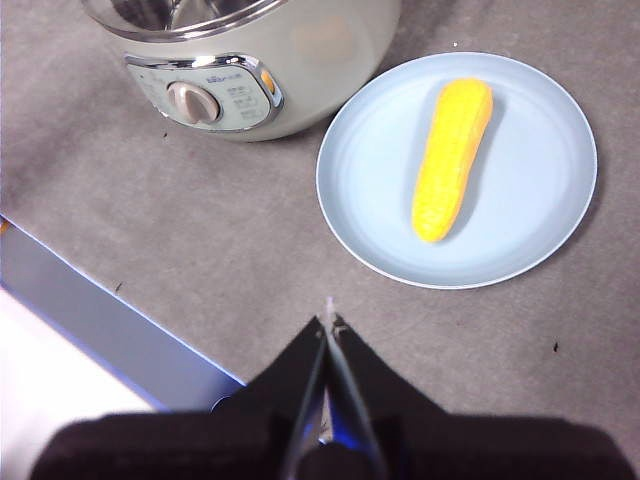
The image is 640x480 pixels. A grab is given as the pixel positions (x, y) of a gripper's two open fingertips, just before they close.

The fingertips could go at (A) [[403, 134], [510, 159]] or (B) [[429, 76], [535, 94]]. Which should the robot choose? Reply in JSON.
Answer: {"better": "A", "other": "slips"}

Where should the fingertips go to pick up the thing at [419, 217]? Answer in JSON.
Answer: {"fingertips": [[412, 163], [486, 174]]}

